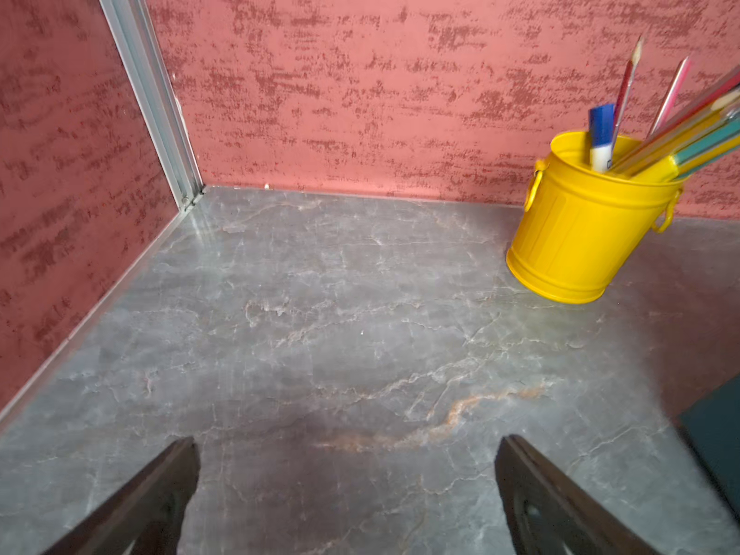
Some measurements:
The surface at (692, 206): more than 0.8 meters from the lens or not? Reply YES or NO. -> NO
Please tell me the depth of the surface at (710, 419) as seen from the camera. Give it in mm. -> About 206 millimeters from the camera.
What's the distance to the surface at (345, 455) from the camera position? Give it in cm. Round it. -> That's 20 centimeters.
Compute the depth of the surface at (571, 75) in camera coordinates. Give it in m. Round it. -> The depth is 0.36 meters.
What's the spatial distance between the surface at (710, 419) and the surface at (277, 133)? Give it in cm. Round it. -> It's about 47 centimeters.
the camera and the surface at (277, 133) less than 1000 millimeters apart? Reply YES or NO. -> YES
